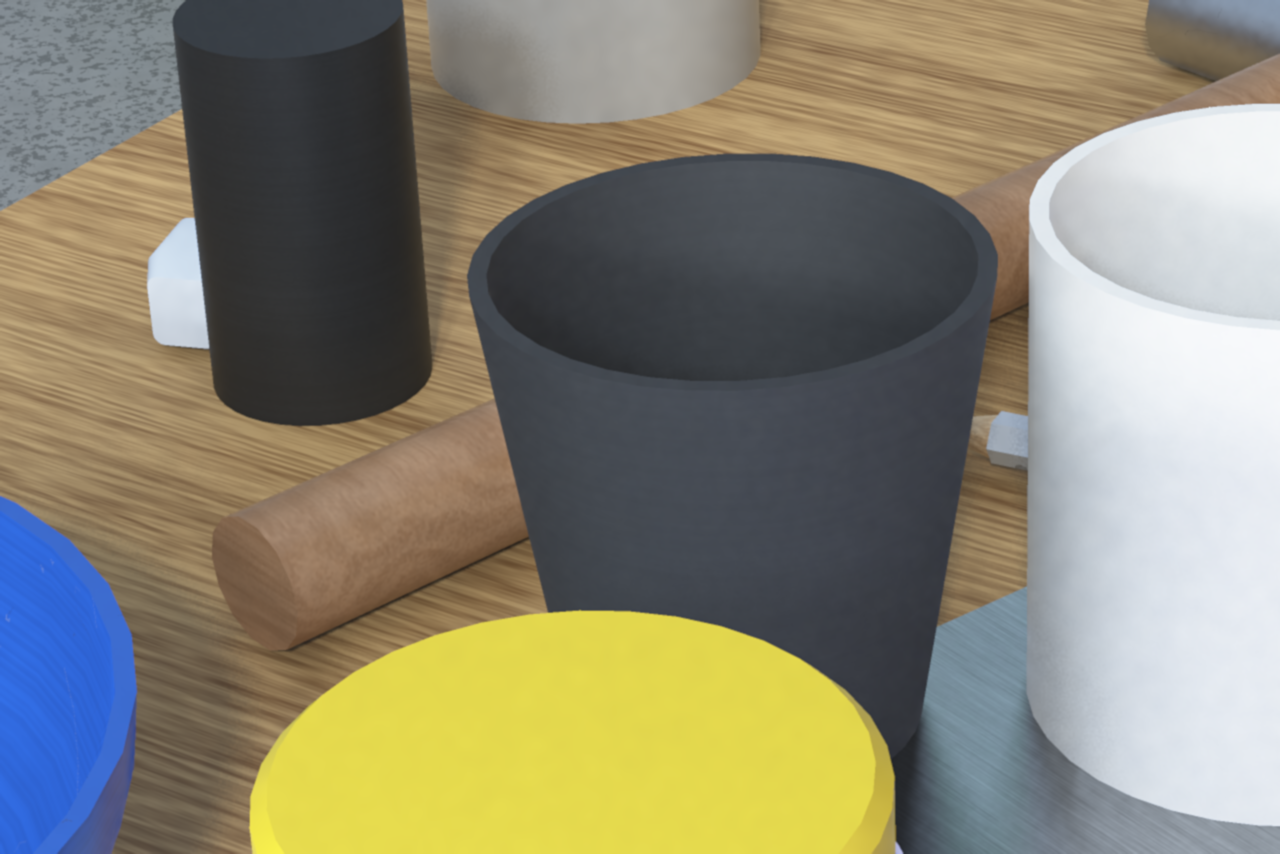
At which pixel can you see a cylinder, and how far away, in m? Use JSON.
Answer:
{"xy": [305, 205], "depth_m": 0.690}

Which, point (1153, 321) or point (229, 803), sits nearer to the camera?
point (1153, 321)

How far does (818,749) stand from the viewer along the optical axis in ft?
1.33

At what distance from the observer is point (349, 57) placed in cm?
67.9

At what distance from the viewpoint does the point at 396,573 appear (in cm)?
64.0

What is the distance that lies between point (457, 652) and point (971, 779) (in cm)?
18.6

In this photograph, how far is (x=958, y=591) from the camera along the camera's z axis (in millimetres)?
649

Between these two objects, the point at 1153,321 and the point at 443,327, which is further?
the point at 443,327

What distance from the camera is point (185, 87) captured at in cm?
69.1

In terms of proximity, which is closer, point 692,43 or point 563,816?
point 563,816

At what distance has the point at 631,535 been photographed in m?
0.56

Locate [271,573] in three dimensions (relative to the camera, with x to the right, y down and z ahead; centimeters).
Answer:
(-6.2, 2.5, 63.0)

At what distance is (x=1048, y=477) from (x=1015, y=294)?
15.0 cm

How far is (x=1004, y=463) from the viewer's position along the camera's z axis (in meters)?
0.68

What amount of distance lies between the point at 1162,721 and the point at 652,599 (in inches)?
3.21

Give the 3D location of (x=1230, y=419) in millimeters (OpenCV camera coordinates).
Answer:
(86, -1, 547)

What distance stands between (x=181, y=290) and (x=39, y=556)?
179mm

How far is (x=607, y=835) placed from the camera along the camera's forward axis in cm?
39.3
